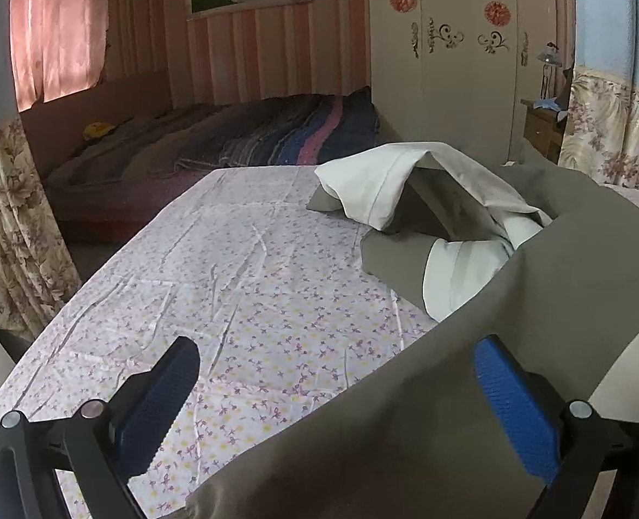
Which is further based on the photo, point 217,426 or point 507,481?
point 217,426

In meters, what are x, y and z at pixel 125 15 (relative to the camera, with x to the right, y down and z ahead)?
(-1.944, -2.344, 2.228)

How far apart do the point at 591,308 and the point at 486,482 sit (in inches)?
5.15

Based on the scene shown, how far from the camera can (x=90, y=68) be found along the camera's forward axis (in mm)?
2025

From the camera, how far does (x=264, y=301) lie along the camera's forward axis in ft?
1.00

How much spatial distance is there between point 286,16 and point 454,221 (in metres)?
3.21

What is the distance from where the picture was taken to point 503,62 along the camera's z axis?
202.8cm

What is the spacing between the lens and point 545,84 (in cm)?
193.6

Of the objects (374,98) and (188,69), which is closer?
(374,98)

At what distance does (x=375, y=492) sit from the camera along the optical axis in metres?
0.12

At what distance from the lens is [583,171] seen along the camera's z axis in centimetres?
56.0

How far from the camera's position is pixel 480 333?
0.544 ft

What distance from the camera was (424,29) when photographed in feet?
6.66

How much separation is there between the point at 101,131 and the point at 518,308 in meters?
2.80

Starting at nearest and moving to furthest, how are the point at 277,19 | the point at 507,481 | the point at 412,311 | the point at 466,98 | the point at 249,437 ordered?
the point at 507,481, the point at 249,437, the point at 412,311, the point at 466,98, the point at 277,19

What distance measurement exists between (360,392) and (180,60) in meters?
3.80

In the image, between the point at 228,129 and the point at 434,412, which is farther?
the point at 228,129

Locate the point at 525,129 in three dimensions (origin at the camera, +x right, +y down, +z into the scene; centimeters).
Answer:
(135.6, -85.2, 180.0)

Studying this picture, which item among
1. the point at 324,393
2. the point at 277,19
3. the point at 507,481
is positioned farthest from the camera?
the point at 277,19

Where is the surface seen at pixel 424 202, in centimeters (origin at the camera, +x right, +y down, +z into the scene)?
(10.5, -5.7, 32.5)

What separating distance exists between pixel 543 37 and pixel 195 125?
9.168 feet

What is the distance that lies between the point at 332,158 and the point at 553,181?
112.7 centimetres

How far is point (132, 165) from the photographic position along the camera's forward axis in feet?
5.09
